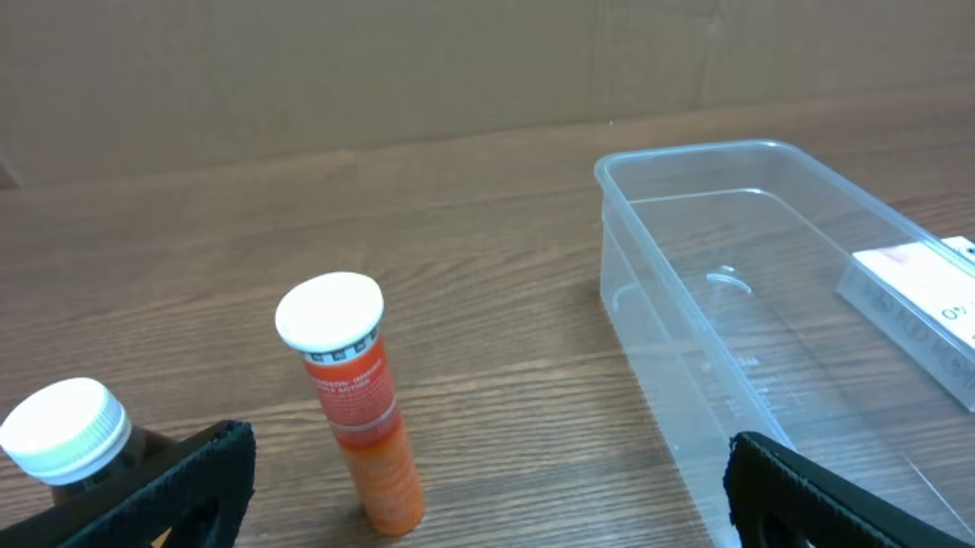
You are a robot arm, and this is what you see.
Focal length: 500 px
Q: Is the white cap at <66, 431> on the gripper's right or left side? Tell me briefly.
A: The answer is left.
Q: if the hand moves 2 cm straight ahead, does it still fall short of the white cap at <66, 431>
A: yes
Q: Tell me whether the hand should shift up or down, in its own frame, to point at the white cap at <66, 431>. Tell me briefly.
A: You'd move down.
